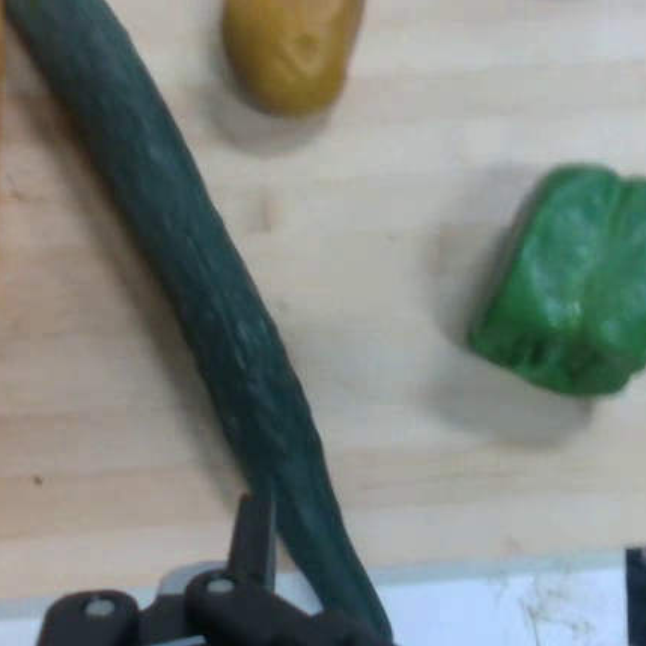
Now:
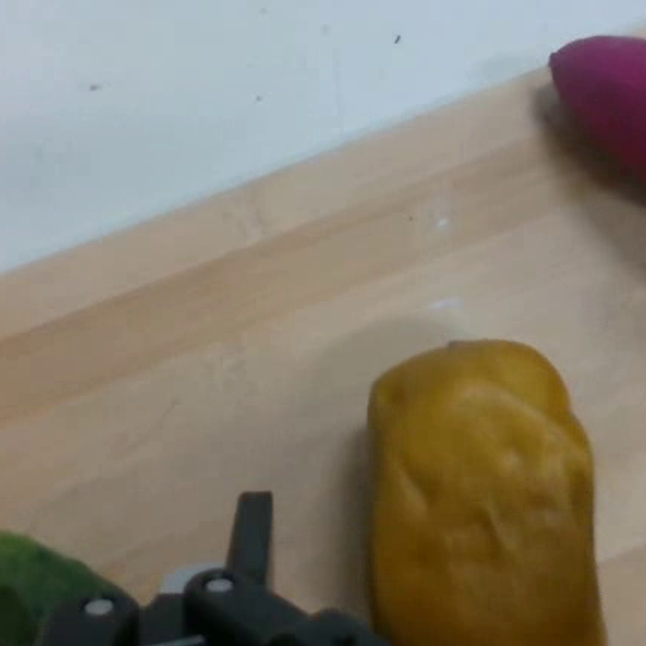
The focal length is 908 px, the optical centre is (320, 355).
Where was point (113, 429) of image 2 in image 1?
out of view
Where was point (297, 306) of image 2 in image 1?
out of view
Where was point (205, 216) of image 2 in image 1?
out of view
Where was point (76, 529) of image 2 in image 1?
out of view
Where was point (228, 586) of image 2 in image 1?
on the gripper
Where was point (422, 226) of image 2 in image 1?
out of view
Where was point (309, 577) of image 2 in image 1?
[200, 41]
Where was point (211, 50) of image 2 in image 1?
out of view
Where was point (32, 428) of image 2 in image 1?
out of view
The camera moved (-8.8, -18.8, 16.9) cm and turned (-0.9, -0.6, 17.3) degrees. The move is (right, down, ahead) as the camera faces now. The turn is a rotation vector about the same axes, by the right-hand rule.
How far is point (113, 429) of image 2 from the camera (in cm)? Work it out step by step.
Same point in image 1: out of view, so can't triangulate
Estimated depth ≈ 26.1 cm
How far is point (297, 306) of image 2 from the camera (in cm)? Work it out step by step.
Same point in image 1: out of view, so can't triangulate
Estimated depth ≈ 26.9 cm
